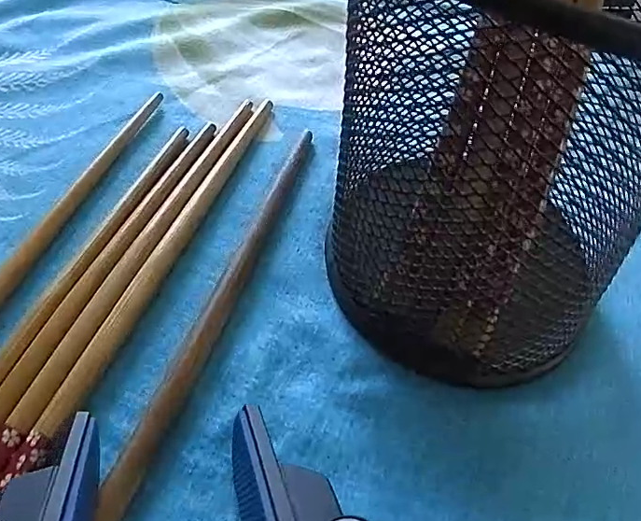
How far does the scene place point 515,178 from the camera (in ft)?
0.330

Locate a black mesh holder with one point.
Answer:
(504, 164)

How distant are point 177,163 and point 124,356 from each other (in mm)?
72

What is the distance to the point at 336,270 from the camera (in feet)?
0.512

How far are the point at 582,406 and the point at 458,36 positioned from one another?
0.329 feet

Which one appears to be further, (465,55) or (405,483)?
(405,483)

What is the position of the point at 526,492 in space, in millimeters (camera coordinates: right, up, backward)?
(52, -52, -122)

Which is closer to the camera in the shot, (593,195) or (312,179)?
(593,195)

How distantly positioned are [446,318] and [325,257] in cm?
4.6

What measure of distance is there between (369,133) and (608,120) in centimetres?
5.2

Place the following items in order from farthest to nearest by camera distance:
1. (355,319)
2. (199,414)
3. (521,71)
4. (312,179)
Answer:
(312,179)
(355,319)
(199,414)
(521,71)

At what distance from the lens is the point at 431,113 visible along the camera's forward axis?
103 mm

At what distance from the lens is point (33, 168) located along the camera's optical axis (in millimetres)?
184

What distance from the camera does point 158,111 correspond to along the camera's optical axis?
0.683ft

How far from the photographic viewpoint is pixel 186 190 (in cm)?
17.5

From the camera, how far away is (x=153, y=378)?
0.442 feet

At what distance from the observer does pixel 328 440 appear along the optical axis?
12.8 centimetres

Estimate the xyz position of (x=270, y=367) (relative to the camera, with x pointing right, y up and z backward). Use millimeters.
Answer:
(-12, -26, -140)
